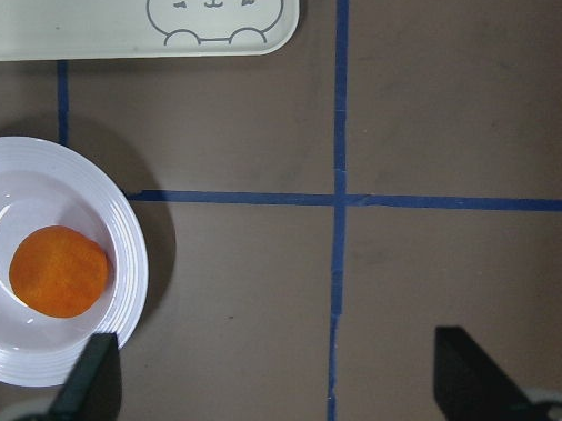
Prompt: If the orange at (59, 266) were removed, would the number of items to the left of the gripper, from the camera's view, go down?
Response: Yes

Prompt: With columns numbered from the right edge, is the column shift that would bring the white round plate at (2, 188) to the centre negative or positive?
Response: Negative

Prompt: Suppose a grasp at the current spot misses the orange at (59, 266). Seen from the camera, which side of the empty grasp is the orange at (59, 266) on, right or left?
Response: Left

